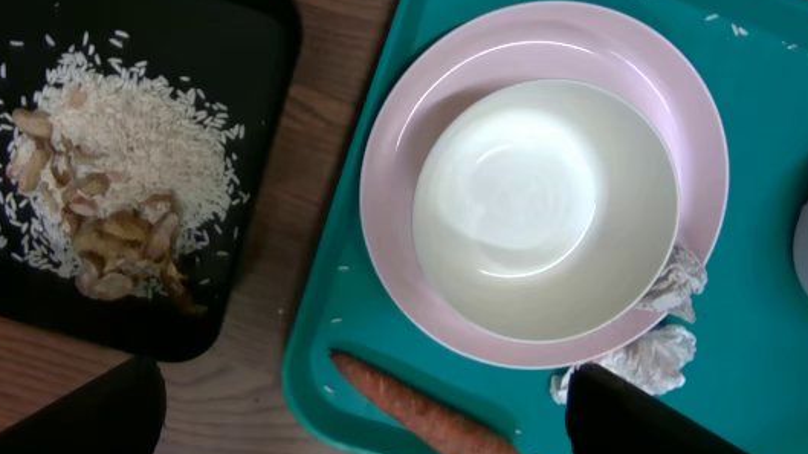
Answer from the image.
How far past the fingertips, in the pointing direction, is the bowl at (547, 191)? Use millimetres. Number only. 169
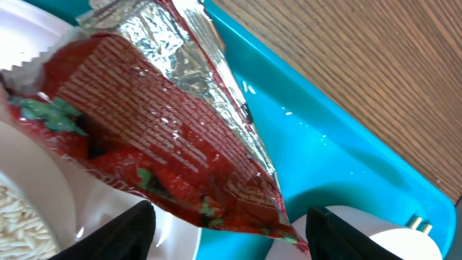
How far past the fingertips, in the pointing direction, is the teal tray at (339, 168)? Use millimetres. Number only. 63
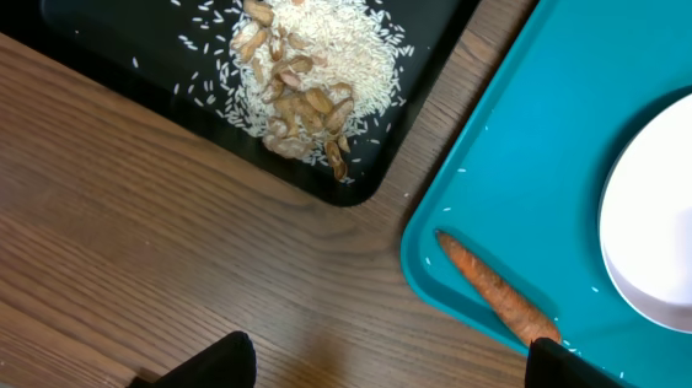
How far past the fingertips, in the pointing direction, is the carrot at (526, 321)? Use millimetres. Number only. 157
